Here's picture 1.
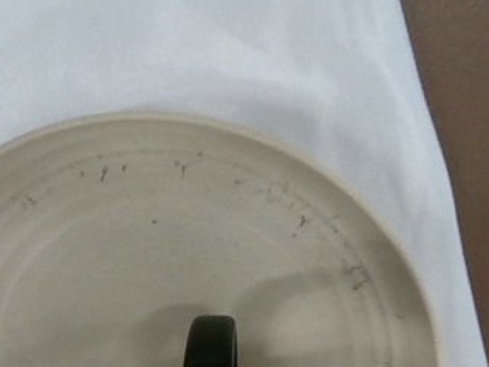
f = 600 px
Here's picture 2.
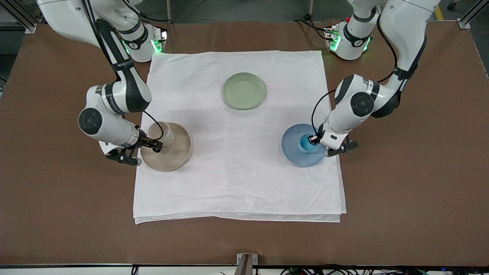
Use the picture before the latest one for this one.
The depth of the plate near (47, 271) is 24 cm.
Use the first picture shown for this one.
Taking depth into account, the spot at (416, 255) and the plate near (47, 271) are 15 cm apart.
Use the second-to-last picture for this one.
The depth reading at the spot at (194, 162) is 23 cm.
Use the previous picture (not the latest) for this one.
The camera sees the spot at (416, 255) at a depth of 24 cm.
